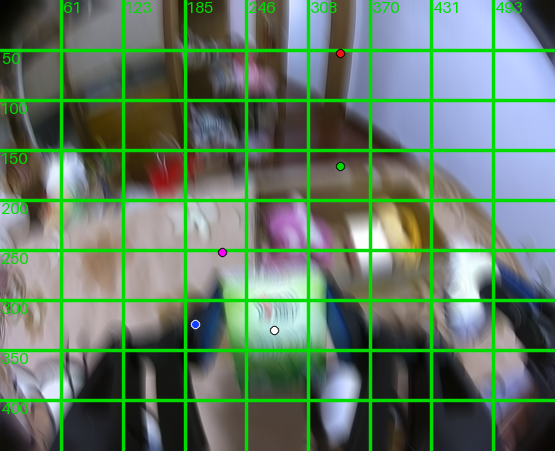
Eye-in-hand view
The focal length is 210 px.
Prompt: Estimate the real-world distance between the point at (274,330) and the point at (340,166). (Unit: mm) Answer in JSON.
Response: {"value_mm": 1438}

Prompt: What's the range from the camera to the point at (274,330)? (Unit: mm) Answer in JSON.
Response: {"value_mm": 95}

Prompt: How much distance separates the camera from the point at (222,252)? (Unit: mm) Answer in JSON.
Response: {"value_mm": 338}

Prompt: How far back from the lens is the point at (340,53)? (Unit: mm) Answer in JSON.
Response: {"value_mm": 1441}

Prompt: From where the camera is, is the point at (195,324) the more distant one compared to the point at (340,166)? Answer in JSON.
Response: {"value": false}

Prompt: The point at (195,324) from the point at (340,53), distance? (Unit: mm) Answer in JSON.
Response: {"value_mm": 2242}

